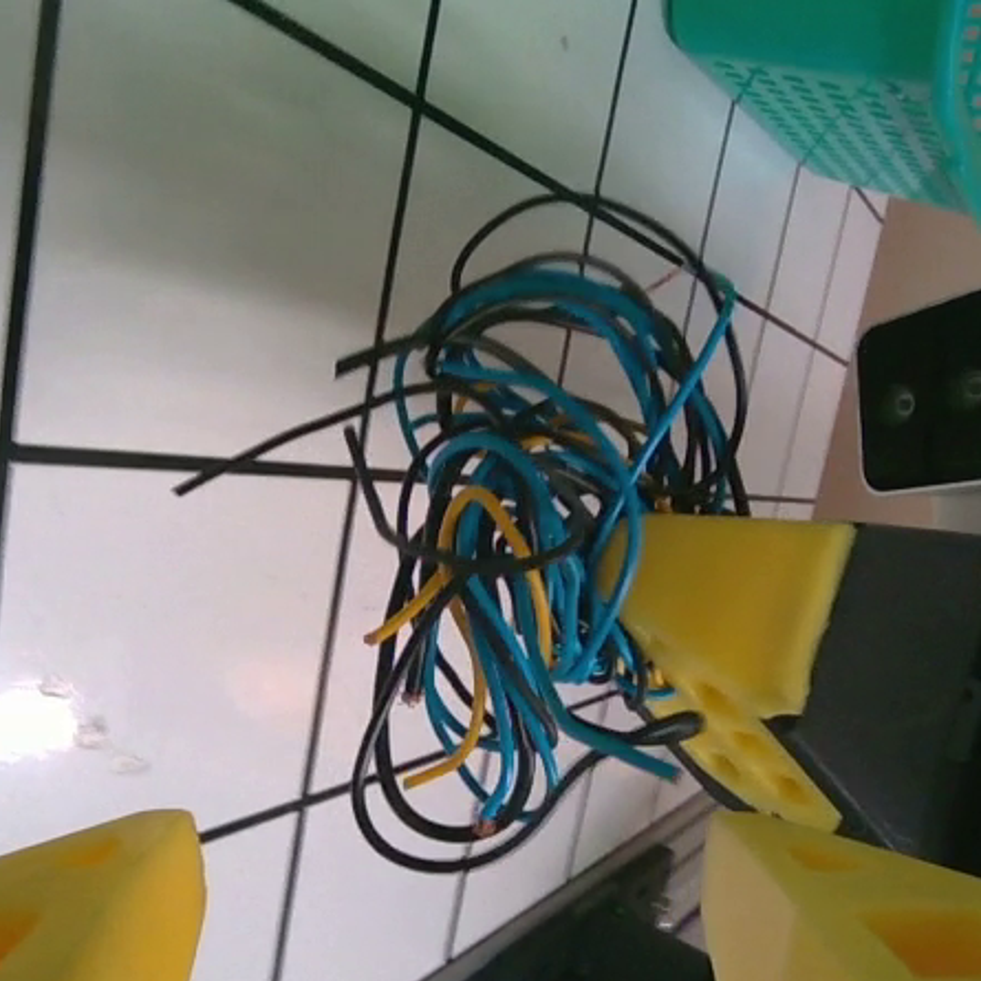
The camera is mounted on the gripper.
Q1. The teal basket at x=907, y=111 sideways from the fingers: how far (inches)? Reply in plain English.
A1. Centering the tool tip on the teal basket calls for a sideways translation of 6.1in right.

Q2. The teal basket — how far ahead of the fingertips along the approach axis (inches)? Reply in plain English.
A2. Along the tool axis, the teal basket sits beyond the tool tip by 10.0in.

